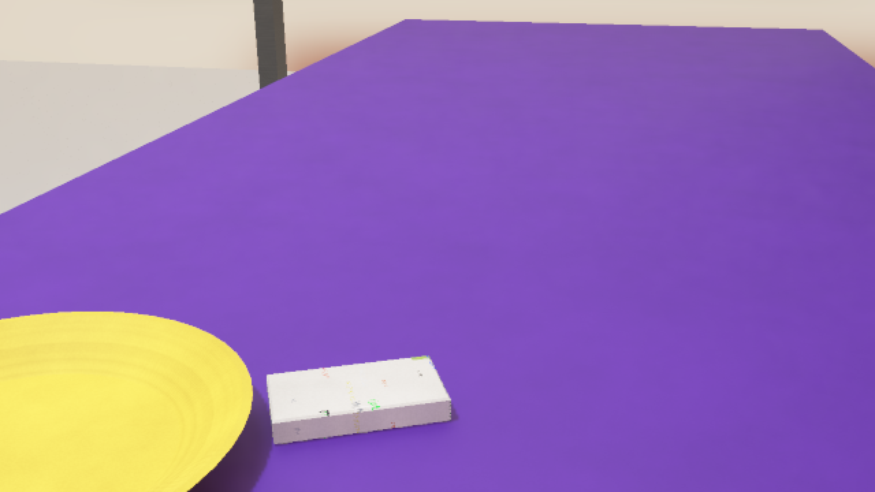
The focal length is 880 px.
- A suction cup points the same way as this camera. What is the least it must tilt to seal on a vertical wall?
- 21°
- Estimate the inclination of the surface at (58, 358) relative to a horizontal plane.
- 32°
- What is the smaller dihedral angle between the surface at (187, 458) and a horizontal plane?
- 32°
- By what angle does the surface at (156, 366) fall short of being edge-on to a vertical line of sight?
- 58°
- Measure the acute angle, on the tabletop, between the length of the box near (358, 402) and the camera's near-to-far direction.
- 76°
